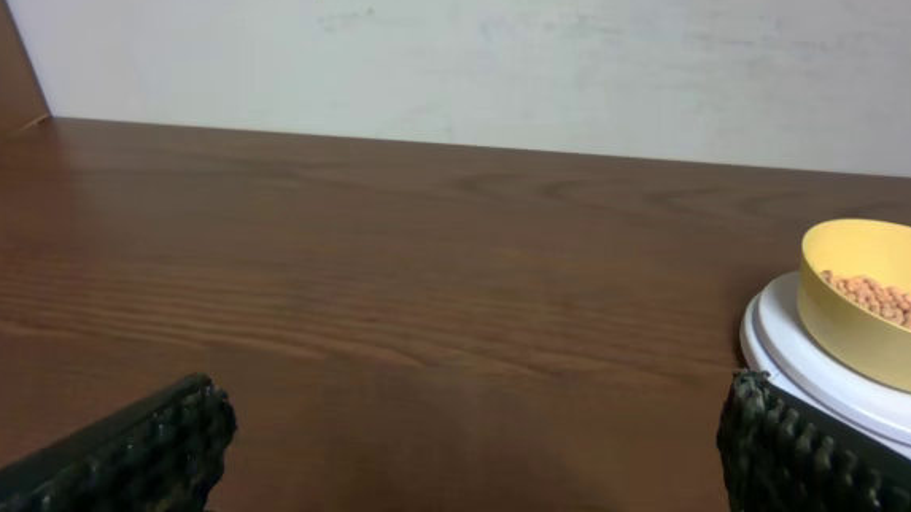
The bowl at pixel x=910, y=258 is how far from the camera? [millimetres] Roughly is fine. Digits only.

321

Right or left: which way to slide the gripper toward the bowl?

right

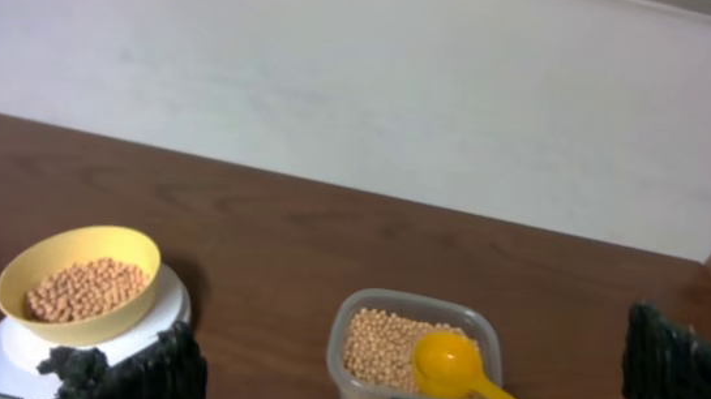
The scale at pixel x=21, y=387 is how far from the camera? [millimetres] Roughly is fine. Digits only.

343

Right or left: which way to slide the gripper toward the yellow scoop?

right

